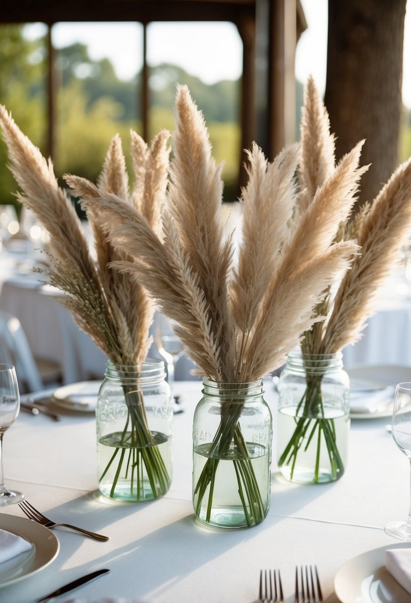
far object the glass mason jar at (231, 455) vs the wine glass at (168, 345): The wine glass
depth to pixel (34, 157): 1.24 m
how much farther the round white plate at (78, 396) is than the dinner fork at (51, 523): 0.50 m
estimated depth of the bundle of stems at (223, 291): 1.20 m
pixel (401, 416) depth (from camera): 1.22 m
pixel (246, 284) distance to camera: 1.19 m
